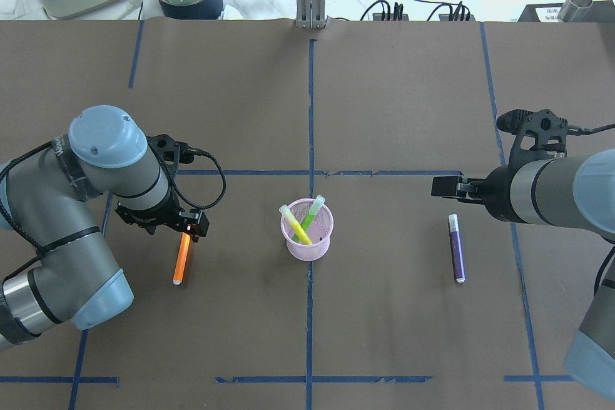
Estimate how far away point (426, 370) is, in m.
0.77
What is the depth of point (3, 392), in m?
0.74
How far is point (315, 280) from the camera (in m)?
0.82
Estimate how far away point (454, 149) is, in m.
0.92
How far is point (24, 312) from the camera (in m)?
0.50
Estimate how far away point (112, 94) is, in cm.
96.6
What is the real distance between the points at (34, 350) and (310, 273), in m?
0.50
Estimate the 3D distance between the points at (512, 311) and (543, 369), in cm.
10.7
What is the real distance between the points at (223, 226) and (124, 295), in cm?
32.5
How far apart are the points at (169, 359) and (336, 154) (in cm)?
50.5
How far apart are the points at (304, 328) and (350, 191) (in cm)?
28.8
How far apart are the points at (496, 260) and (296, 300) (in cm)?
38.6
